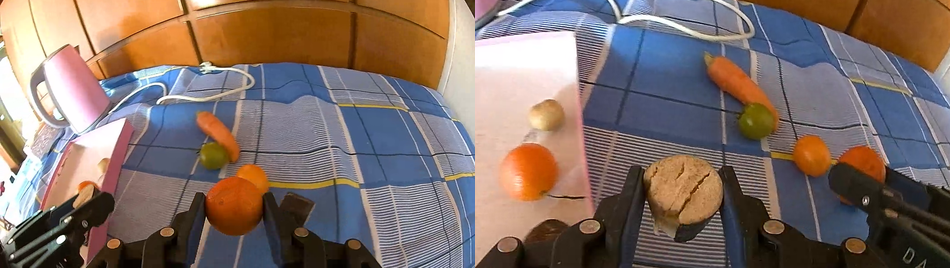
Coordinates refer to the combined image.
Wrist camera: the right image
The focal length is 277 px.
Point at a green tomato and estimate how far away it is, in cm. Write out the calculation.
Location: (755, 121)
Edge pixels: (742, 135), (768, 109)
Apparent span = √((768 − 742)² + (135 − 109)²) = 37 px
True span ≈ 3.4 cm
Depth = focal length × true span / apparent span = 277 × 3.4 / 37 = 25.5 cm
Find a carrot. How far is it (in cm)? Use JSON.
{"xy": [741, 85], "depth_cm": 27.4}
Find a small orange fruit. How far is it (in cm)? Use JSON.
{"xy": [811, 155], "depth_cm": 21.8}
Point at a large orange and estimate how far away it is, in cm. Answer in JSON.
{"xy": [865, 159], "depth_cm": 14.4}
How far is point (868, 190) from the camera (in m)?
0.115
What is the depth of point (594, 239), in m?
0.072
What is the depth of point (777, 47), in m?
0.374
